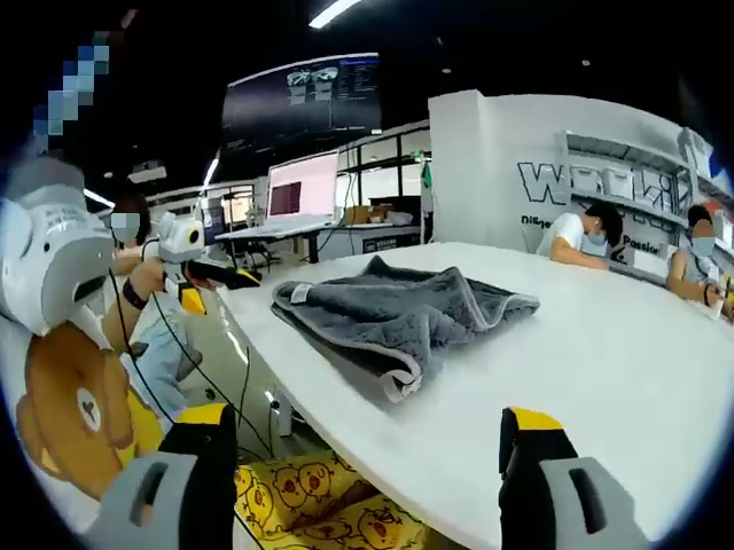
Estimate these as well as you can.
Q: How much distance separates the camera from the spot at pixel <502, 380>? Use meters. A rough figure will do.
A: approx. 0.21 meters
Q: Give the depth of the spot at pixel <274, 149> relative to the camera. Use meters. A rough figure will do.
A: approx. 0.71 meters
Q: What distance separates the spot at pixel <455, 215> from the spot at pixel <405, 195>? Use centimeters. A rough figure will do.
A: approx. 135 centimeters
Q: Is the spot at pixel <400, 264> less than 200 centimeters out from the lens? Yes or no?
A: yes
